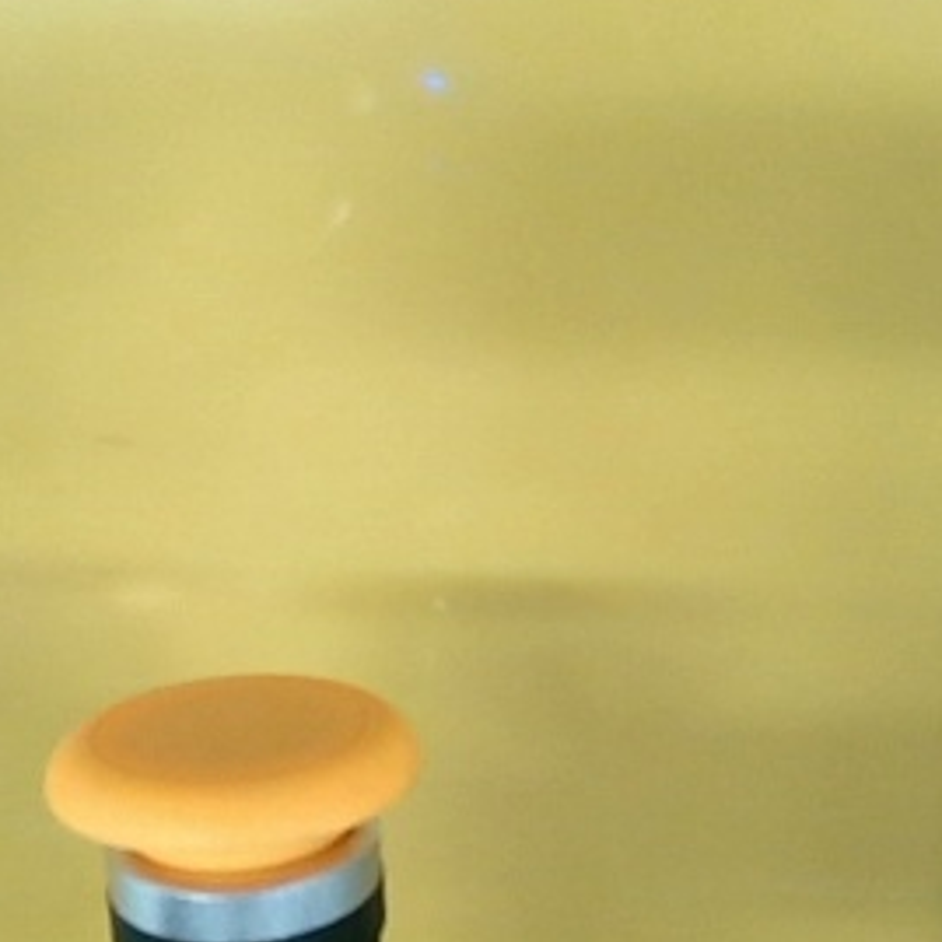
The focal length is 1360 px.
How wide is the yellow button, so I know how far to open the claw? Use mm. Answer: Maybe 39 millimeters.
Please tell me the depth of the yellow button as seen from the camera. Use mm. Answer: That's 141 millimeters.
